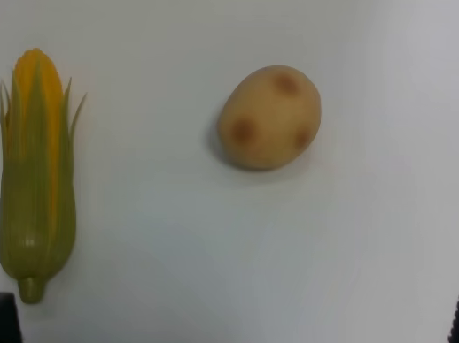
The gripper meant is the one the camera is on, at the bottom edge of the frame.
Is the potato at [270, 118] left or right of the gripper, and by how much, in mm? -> 27 right
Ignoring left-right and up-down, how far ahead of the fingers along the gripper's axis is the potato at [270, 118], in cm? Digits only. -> 24.5
